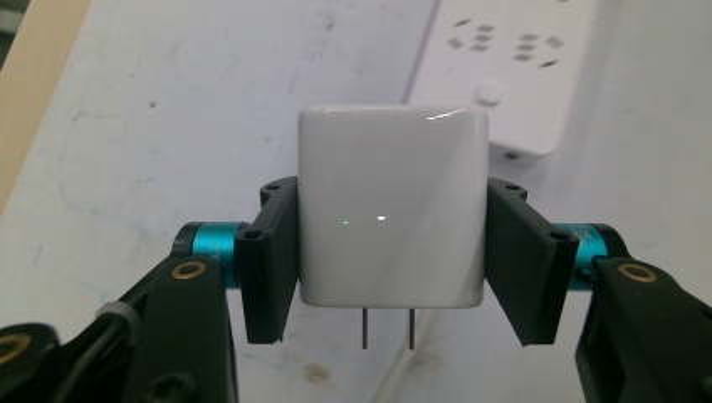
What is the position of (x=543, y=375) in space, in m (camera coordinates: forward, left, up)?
(0.210, -0.108, -0.101)

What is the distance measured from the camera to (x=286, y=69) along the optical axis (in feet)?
0.870

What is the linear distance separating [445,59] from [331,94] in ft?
0.268

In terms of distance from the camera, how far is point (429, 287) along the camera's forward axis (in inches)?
3.67

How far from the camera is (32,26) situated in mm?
310

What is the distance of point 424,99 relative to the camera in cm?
21.4

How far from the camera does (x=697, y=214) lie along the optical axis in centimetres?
20.9

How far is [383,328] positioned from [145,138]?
22.4 cm

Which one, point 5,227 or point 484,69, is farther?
point 5,227

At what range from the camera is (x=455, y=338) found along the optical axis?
22.0 centimetres

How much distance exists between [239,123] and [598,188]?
0.792 ft

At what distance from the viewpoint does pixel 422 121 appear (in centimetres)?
8.9

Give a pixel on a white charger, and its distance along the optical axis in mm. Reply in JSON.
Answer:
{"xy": [392, 209], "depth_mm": 92}

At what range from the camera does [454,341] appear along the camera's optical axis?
22.0 centimetres

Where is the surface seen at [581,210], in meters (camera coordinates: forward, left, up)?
(0.219, -0.136, -0.005)

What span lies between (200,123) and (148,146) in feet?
0.147

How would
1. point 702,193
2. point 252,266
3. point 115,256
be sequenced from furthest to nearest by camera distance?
point 115,256
point 702,193
point 252,266
